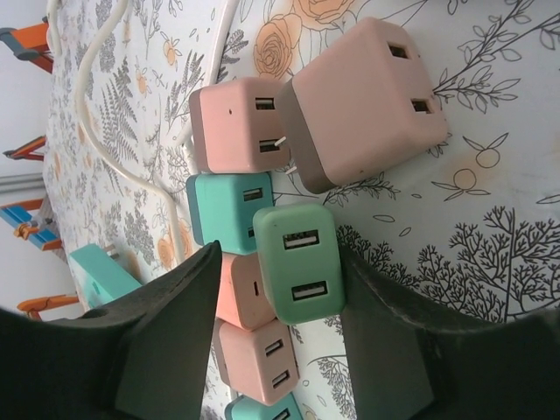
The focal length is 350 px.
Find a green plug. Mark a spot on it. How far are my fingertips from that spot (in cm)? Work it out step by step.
Where the fingertips would meet: pixel (277, 252), depth ≈ 14.9 cm
Green plug: pixel (302, 271), depth ≈ 12.3 cm
Forward = object depth - fingertip depth = 12.3 - 14.9 = -2.6 cm
Right of the fingertips ≈ 0.9 cm
Down from the fingertips ≈ 0.3 cm
Total distance = √(forward² + right² + down²) = √((-2.6)² + 0.9² + 0.3²) = 2.8 cm
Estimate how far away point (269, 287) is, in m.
0.129
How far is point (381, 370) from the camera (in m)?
0.079
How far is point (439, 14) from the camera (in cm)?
10.2
